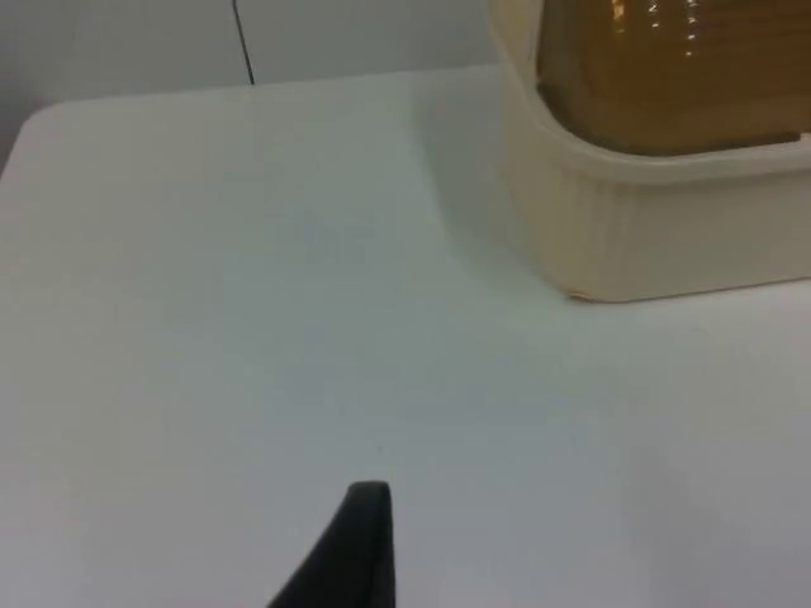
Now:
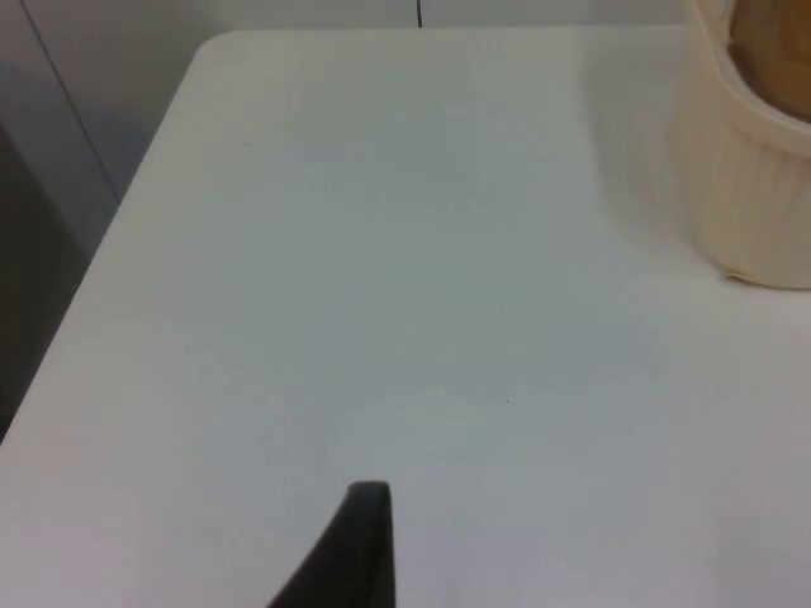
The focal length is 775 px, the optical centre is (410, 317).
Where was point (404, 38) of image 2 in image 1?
[238, 98]
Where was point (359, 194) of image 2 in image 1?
[208, 257]
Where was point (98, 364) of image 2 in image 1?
out of view
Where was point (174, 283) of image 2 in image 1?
[16, 374]
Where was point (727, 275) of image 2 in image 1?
[569, 295]
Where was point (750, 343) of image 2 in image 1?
[597, 358]
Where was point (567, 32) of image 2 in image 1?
[396, 78]
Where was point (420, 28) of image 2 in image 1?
[252, 85]
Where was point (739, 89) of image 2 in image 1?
[551, 125]
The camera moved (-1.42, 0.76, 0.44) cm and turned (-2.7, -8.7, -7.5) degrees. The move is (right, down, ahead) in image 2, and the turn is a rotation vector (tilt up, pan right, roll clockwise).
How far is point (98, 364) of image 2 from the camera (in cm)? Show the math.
Same point in image 1: out of view, so can't triangulate
Estimated depth: about 50.3 cm
